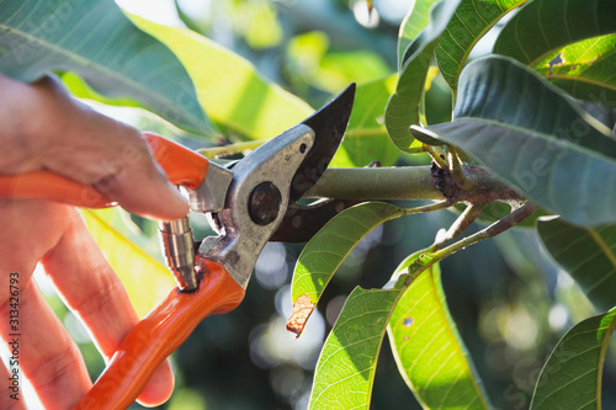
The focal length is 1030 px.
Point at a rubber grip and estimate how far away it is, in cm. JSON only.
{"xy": [162, 337], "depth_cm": 37.8}
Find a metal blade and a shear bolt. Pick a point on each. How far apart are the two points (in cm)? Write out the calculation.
Metal blade: at (323, 140), depth ≈ 39.7 cm
Shear bolt: at (264, 203), depth ≈ 38.8 cm
Offset across the image ≈ 3.3 cm
Depth offset = 39.7 − 38.8 = 0.9 cm
Total distance = √(offset across the image² + depth offset²) = √(3.3² + 0.9²) = 3.4 cm
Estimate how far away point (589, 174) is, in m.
0.291
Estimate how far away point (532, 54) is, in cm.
38.2
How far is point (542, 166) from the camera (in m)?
0.296
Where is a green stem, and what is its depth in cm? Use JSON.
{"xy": [405, 186], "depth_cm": 38.5}
